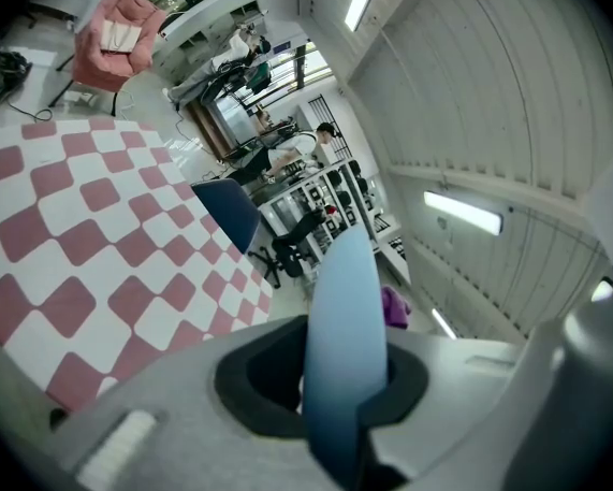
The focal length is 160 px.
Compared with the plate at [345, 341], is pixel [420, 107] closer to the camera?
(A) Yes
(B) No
B

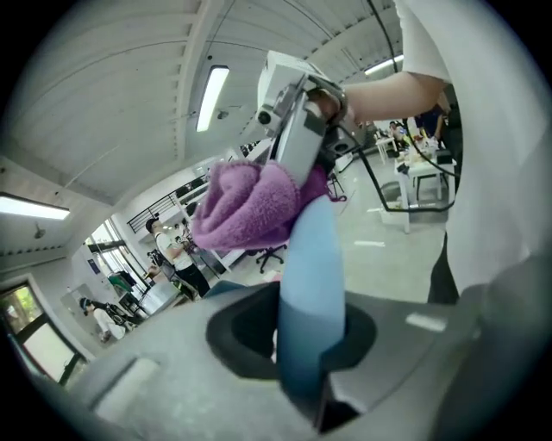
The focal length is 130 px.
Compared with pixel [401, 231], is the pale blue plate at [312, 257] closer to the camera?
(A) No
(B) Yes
B

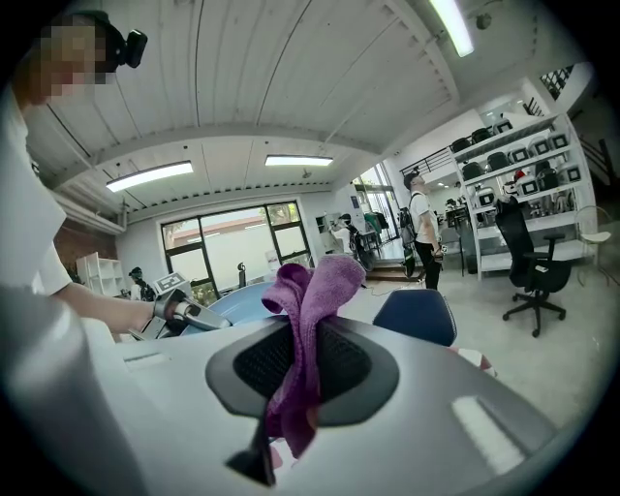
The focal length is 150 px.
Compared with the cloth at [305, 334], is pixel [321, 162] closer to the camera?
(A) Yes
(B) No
B

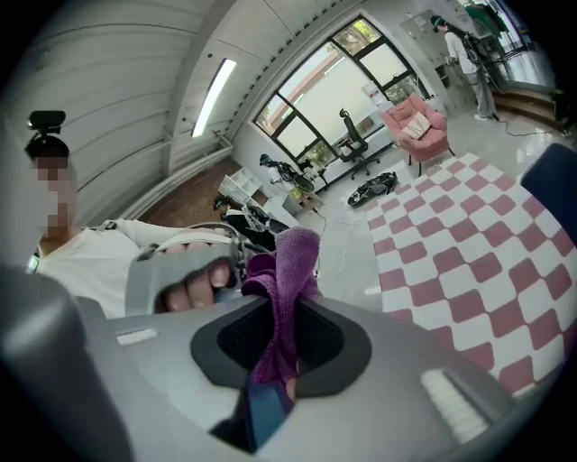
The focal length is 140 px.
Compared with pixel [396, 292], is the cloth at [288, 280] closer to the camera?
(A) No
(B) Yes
B

